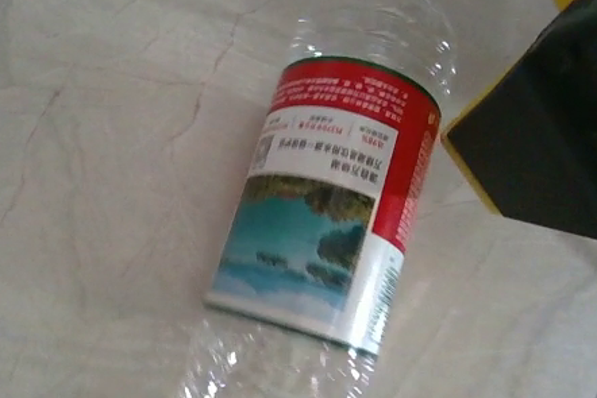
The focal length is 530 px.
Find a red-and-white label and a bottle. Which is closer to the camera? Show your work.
Red-and-white label: at (312, 254), depth ≈ 16.4 cm
Bottle: at (270, 391), depth ≈ 21.6 cm
Depths: 16.4 < 21.6
Answer: red-and-white label
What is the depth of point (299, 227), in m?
0.17
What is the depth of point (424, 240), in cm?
24.1
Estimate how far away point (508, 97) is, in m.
0.14
